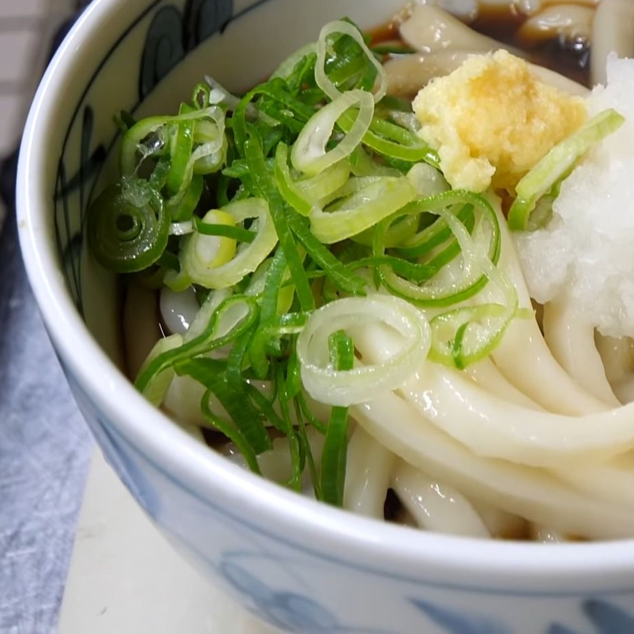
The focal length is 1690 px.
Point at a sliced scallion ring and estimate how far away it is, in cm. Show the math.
Position in the image: (365, 369)
Edges: (299, 375), (427, 322)
Size in the image = √((427 - 299)² + (375 - 322)²) = 139 px
Actual size ≈ 1.9 cm
Distance from the camera = focal length × actual size / size in the image = 1690 × 1.9 / 139 = 23.1 cm
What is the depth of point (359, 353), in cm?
23.3
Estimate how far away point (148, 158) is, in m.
0.260
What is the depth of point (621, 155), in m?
0.253
